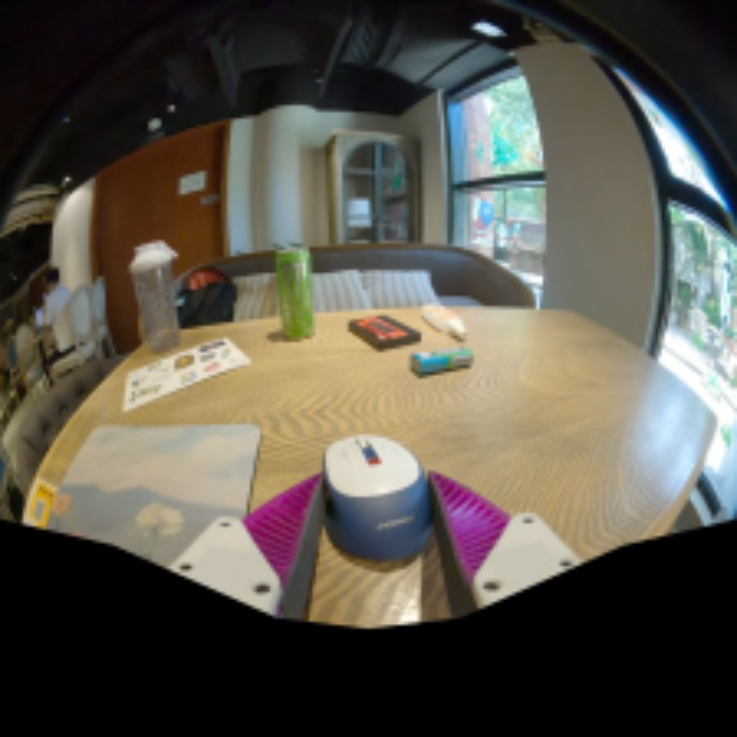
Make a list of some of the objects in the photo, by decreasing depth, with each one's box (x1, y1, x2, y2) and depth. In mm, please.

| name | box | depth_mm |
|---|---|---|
| wooden cabinet | [326, 132, 421, 243] | 2302 |
| striped cushion | [362, 270, 441, 309] | 1332 |
| striped cushion | [234, 273, 280, 322] | 1311 |
| striped cushion | [313, 270, 372, 313] | 1292 |
| black backpack | [178, 270, 237, 329] | 1236 |
| black and red box | [349, 316, 421, 352] | 460 |
| green can | [276, 247, 313, 339] | 435 |
| clear plastic bottle | [128, 240, 181, 352] | 398 |
| white sticker sheet | [122, 339, 250, 411] | 364 |
| blue cylindrical battery | [411, 349, 474, 375] | 360 |

